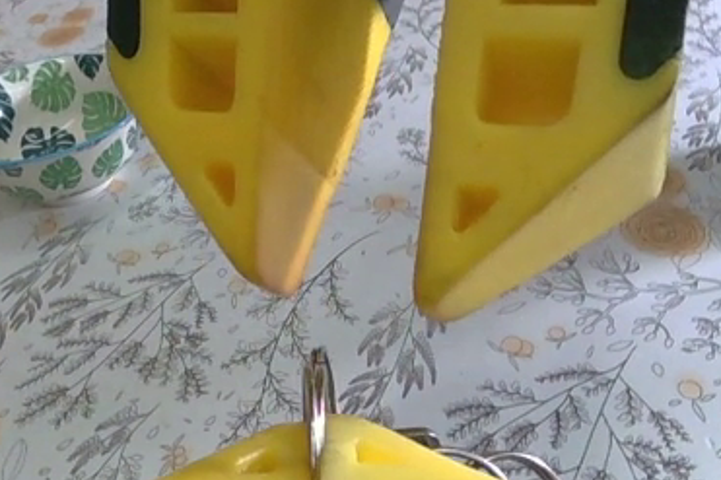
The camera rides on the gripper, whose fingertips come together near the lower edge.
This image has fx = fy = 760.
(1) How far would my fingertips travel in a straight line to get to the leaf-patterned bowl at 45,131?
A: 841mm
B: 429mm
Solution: B
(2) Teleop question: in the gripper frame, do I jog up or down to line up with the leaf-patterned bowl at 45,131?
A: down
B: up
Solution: A
